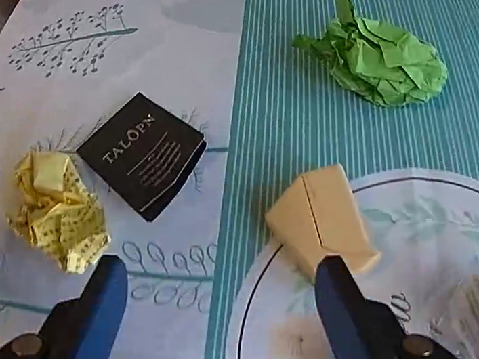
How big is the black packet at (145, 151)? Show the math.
Actual size ≈ 6.0 cm
Opposite edges: (111, 188), (178, 117)
Size in the image = √((178 − 111)² + (188 − 117)²) = 98 px
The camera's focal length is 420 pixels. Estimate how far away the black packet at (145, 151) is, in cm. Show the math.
Distance from the camera = focal length × actual size ÷ size in the image = 420 × 6.0 ÷ 98 = 25.7 cm
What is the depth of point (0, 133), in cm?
29.9
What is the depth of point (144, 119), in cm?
26.7
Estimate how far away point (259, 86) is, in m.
0.276
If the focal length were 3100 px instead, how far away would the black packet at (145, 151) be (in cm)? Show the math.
Distance from the camera = focal length × actual size ÷ size in the image = 3100 × 6.0 ÷ 98 = 189.8 cm
